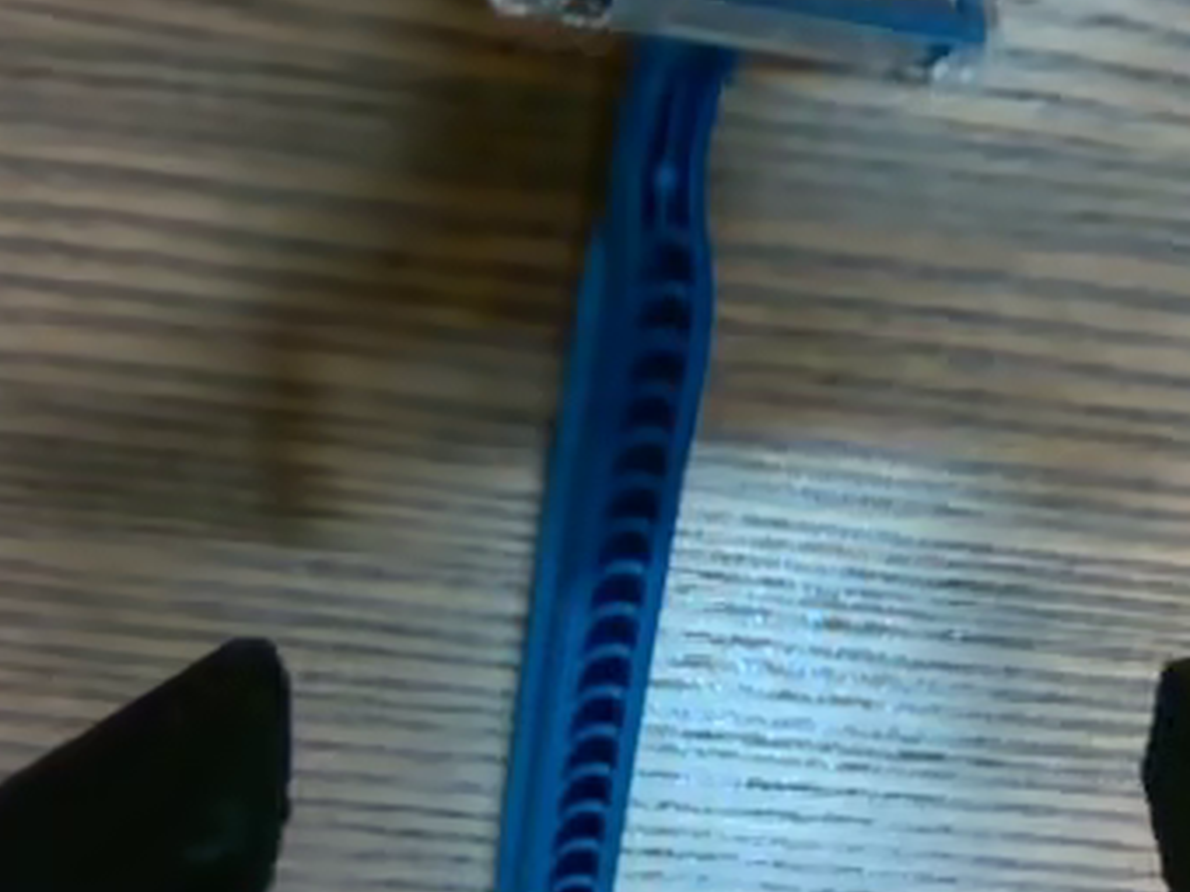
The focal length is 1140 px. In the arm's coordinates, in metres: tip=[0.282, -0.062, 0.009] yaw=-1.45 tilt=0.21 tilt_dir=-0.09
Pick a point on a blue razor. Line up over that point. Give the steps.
Blue razor: at (628, 470)
Going straight down, the gripper lands at: (711, 585)
Offset right in the image ~ -0.007 m
Offset up in the image ~ 0.015 m
Image right, in the arm's axes = (cos(yaw), sin(yaw)) = (cos(-1.45), sin(-1.45)) = (0.121, -0.993)
Image up, in the arm's axes = (-sin(yaw), cos(yaw)) = (0.993, 0.121)
Move = offset right * image right + offset up * image up = -0.007 * (0.121, -0.993) + 0.015 * (0.993, 0.121) = (0.014, 0.009) m
New position = tip + move = (0.282, -0.062) + (0.014, 0.009) = (0.296, -0.053) m
Distance to move = sqrt(0.014**2 + 0.009**2) = 0.017 m
Lined up before the move (within 0.02 m)? 0.017 < 0.02, so yes
